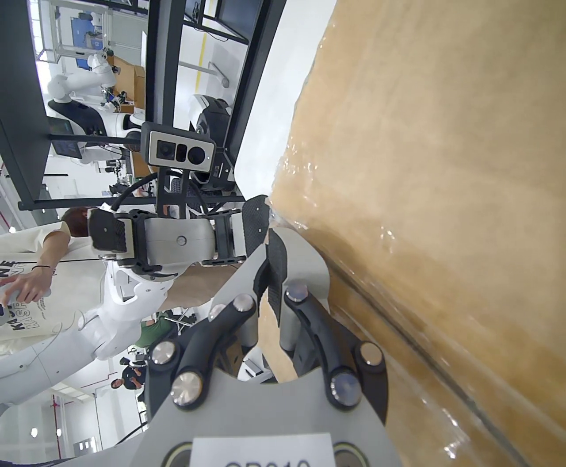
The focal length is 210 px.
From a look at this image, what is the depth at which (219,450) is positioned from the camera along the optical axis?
42mm

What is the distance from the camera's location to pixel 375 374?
0.064 metres

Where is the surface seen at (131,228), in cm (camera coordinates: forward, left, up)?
(14.9, 10.3, 0.0)

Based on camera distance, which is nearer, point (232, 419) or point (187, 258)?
point (232, 419)

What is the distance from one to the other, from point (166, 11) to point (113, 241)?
61.5 centimetres

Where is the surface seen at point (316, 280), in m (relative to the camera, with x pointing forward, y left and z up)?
(0.092, -0.016, -0.022)

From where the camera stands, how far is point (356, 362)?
67mm

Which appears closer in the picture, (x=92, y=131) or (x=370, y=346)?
(x=370, y=346)

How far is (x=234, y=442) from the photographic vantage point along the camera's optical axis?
44 mm

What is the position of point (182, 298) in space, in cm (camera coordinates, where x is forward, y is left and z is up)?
(75.2, 33.6, -24.8)

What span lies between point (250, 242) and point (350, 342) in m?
0.119

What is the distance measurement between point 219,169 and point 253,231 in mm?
1158

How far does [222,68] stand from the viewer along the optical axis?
156.0cm

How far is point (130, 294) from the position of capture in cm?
30.0

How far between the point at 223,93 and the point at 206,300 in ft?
4.864

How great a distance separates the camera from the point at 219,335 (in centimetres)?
6.8

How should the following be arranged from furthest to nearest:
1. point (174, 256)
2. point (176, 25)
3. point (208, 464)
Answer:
point (176, 25), point (174, 256), point (208, 464)

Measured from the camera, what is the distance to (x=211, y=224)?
19.9cm

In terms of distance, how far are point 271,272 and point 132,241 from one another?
11.0 cm

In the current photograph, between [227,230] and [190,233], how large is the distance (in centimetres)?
3.2

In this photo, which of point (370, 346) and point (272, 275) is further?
point (272, 275)

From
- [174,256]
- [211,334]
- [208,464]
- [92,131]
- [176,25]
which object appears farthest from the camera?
[92,131]

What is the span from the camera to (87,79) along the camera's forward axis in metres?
1.007
